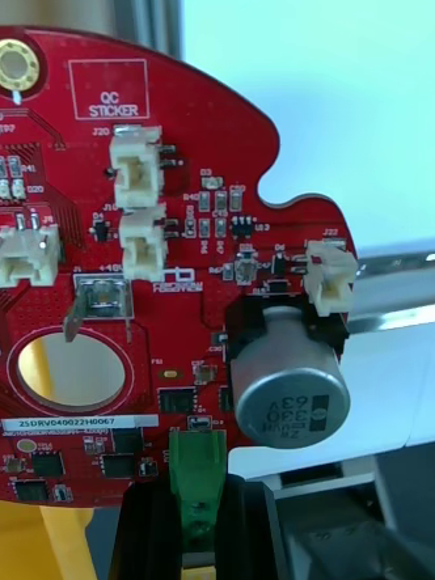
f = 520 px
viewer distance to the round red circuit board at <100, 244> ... 8.6cm.
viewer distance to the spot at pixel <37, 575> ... 31.5cm.
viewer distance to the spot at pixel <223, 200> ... 8.3cm.
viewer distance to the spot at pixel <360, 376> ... 33.4cm.
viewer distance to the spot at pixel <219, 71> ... 21.3cm.
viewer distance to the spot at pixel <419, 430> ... 37.7cm.
